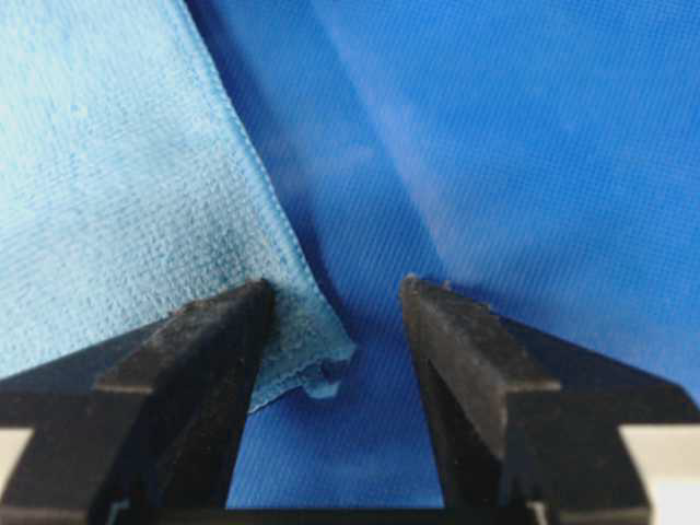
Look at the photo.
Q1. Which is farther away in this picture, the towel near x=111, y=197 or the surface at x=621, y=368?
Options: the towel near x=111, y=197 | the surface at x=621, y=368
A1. the towel near x=111, y=197

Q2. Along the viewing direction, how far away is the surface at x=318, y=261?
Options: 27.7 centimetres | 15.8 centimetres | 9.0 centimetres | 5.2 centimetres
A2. 15.8 centimetres

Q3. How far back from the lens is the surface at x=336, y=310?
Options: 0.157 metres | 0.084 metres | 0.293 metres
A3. 0.157 metres

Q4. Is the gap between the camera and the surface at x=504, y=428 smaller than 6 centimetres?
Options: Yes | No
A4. No

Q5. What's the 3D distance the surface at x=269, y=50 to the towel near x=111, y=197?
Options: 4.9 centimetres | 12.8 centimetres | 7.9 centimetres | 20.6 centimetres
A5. 4.9 centimetres

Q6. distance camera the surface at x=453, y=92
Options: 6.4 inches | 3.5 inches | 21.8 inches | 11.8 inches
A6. 6.4 inches

